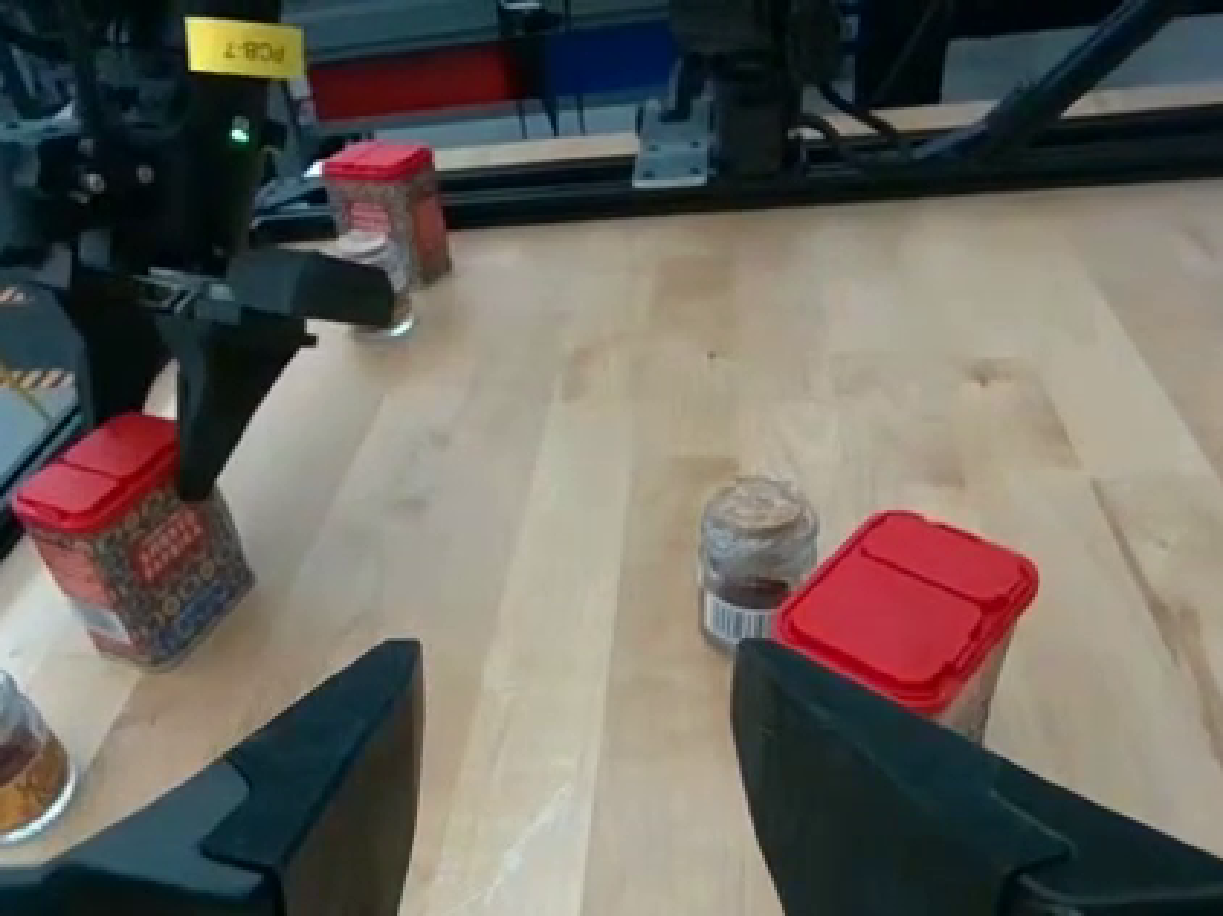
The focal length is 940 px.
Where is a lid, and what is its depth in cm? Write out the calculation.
Location: (908, 607)
Opposite edges: (827, 563), (995, 647)
Apparent span = sqrt((995 - 827)^2 + (647 - 563)^2) = 188 px
Physical span: about 4.5 cm
Depth = focal length * physical span / apparent span = 940 * 4.5 / 188 = 22.5 cm
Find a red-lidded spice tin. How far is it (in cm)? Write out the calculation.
Location: (143, 549)
Opposite edges: (78, 444), (200, 637)
Apparent span = sqrt((200 - 78)^2 + (637 - 444)^2) = 228 px
Physical span: about 9.1 cm
Depth = focal length * physical span / apparent span = 940 * 9.1 / 228 = 37.5 cm
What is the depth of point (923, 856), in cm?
6.8
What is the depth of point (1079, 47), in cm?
54.9
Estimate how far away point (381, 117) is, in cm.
232.1
